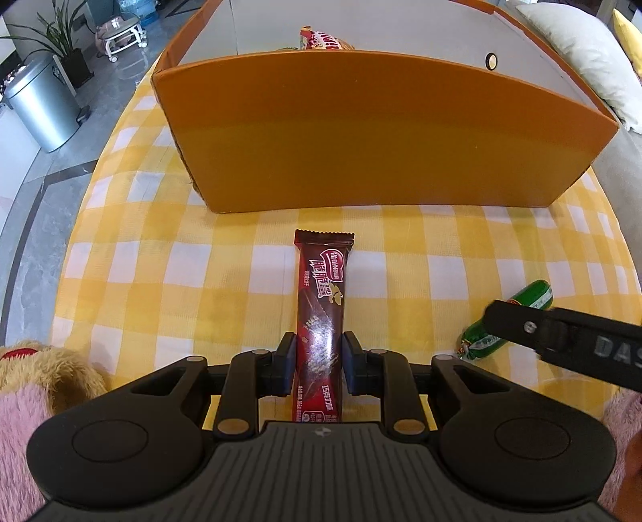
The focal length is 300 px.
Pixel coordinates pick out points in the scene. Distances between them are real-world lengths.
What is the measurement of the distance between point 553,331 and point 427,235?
0.111 metres

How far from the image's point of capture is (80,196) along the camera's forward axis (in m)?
0.686

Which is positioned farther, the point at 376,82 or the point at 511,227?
the point at 511,227

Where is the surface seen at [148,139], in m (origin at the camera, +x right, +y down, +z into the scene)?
(-0.159, -0.118, 0.222)

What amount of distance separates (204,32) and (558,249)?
31.9 centimetres

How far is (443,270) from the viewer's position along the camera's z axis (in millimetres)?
184

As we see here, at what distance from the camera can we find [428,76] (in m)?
0.105

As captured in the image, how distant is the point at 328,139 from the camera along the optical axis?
0.141 meters

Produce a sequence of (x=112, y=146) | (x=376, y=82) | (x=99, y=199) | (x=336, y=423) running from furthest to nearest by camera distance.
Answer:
1. (x=112, y=146)
2. (x=99, y=199)
3. (x=376, y=82)
4. (x=336, y=423)

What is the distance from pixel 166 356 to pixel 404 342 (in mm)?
141

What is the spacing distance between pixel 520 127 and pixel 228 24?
258 millimetres

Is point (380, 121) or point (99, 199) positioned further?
point (99, 199)

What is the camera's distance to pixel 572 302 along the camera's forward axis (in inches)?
6.94

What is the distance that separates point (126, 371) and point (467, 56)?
1.476ft

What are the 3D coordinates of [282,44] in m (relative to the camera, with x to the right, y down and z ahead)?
(-0.043, -0.239, 0.253)

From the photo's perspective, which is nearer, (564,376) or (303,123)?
(303,123)

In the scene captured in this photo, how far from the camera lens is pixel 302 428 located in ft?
0.198

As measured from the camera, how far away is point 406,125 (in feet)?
0.437

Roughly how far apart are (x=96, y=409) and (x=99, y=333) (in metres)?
0.141

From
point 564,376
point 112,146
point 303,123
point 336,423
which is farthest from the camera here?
point 112,146

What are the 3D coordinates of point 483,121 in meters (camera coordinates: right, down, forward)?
(0.085, -0.078, 0.128)

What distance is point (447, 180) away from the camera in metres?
0.177

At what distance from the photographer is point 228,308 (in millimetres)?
169
